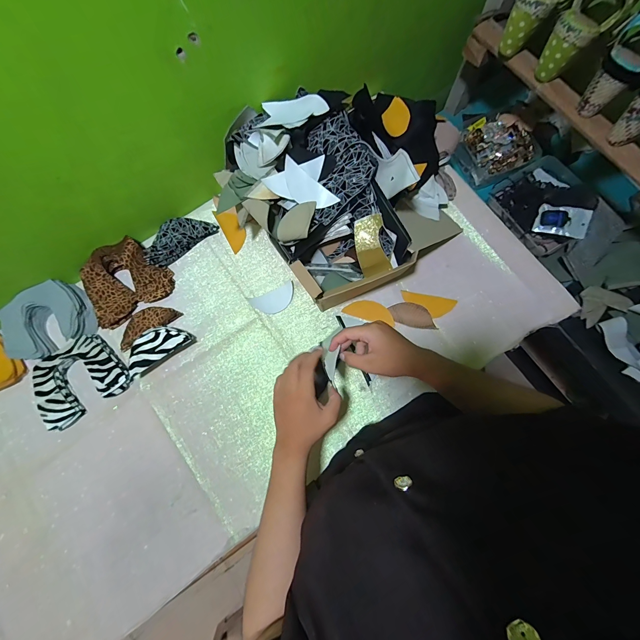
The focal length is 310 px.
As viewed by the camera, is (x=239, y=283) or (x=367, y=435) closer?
(x=367, y=435)

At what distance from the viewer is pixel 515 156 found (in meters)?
0.722

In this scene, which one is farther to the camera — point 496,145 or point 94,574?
point 496,145

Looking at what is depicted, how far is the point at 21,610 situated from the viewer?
19.89 inches

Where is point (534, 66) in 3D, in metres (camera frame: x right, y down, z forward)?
(0.380, -0.450, 0.543)

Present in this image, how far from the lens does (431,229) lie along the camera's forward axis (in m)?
0.607

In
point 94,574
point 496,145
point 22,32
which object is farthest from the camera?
point 496,145

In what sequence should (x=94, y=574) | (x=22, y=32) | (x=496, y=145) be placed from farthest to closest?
1. (x=496, y=145)
2. (x=94, y=574)
3. (x=22, y=32)

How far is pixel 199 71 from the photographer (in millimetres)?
432

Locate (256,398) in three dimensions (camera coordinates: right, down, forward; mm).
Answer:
(-119, 148, 575)

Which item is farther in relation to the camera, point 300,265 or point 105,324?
point 105,324

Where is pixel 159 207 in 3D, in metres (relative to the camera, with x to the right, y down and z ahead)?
(-0.325, -0.228, 0.619)

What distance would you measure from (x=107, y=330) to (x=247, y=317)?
0.284 m

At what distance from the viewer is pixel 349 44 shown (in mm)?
566

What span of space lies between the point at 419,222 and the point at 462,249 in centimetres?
10.3

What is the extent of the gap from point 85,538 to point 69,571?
5.3 cm

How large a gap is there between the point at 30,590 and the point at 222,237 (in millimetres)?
699

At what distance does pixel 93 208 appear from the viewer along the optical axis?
53.8cm

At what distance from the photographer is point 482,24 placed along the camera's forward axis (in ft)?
1.894

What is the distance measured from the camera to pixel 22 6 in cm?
32.6

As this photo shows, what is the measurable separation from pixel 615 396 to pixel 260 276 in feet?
2.594

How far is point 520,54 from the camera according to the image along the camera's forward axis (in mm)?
553

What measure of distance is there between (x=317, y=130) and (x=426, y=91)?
0.439 m
